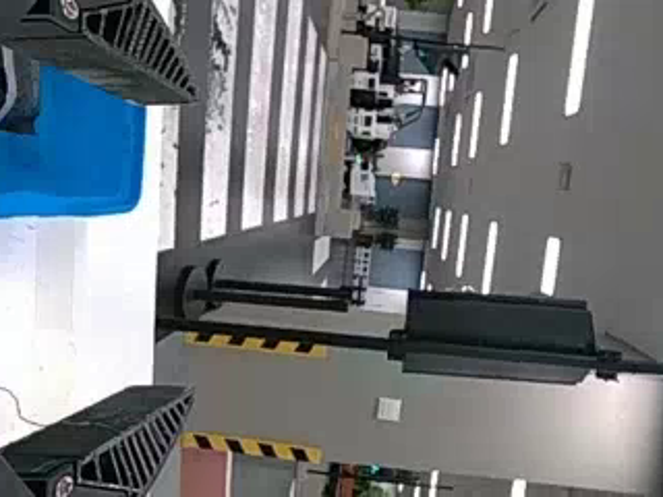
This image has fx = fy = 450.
Is the blue bin @ (x=77, y=154) located more distant from the camera compared to pixel (x=539, y=446)?
[A] No
[B] Yes
A
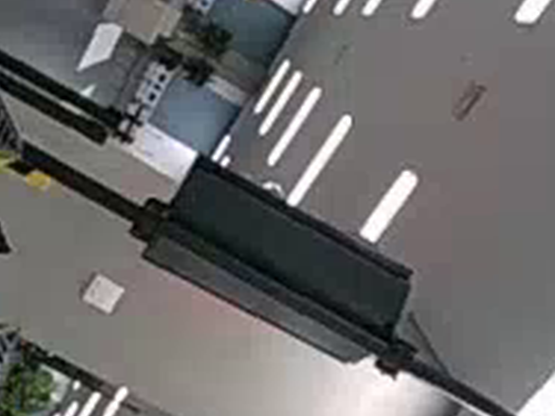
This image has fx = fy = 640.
Is pixel (x=28, y=240) located more distant from the camera compared to pixel (x=367, y=4)?
[A] Yes
[B] No
B
